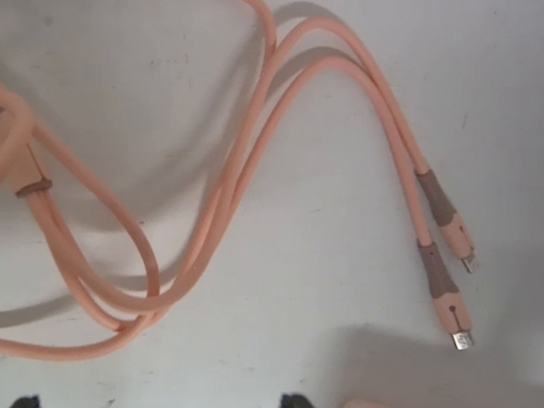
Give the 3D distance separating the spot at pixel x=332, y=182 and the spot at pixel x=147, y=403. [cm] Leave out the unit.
9.2
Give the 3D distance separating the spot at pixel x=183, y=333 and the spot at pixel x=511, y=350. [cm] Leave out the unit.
13.1
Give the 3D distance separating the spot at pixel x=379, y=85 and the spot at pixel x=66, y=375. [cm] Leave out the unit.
13.8
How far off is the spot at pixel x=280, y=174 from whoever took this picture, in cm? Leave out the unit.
16.0
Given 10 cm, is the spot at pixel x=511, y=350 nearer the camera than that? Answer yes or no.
no
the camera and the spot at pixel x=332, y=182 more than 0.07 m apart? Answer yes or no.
yes
